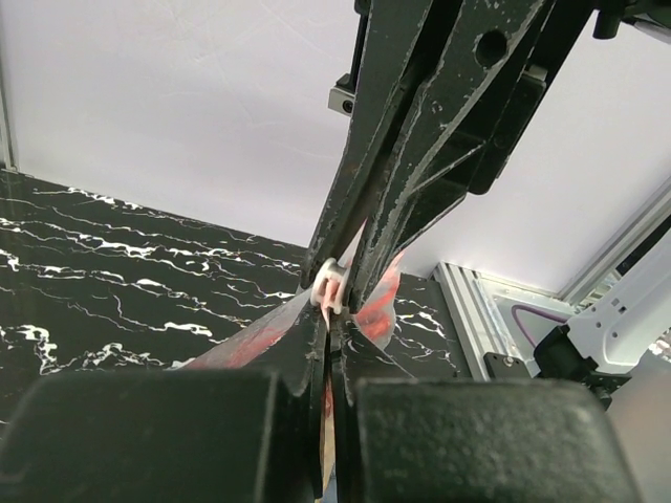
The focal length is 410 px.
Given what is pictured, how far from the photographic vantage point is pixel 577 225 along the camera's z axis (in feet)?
2.446

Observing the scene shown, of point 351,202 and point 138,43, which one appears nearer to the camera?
point 351,202

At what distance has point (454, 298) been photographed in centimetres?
70.2

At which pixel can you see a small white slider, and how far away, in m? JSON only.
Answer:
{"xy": [329, 283], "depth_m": 0.120}

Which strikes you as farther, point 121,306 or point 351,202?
point 121,306

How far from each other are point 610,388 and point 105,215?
659mm

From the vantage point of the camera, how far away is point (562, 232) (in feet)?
2.468

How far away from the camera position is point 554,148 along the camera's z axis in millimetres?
648

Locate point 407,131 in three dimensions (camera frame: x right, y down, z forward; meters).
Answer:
(0.020, -0.035, 0.115)

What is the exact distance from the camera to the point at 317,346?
0.310 ft

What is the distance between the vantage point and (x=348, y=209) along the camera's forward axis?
0.119 m

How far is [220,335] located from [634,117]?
26.90 inches

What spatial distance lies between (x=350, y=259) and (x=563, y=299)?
2.796 feet

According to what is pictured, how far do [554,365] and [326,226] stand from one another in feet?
1.490

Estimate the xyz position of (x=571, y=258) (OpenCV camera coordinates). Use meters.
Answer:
(0.460, 0.006, 0.794)

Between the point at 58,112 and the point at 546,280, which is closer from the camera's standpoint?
the point at 58,112

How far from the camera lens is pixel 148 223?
22.67 inches

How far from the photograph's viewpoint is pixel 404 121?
119mm
